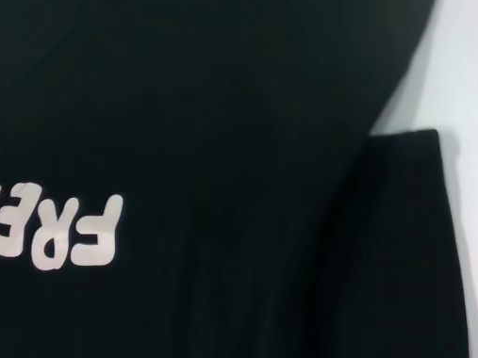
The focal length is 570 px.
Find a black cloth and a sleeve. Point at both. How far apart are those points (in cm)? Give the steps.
Black cloth: at (164, 79), depth: about 40.3 cm
Sleeve: at (388, 289), depth: about 27.4 cm
Gap across the image: about 16.1 cm
Depth gap = 40.3 - 27.4 = 12.9 cm
Distance = sqrt(gap across the image^2 + depth gap^2) = sqrt(16.1^2 + 12.9^2) = 20.6 cm
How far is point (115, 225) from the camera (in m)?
0.368
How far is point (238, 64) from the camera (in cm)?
37.8
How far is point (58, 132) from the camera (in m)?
0.430
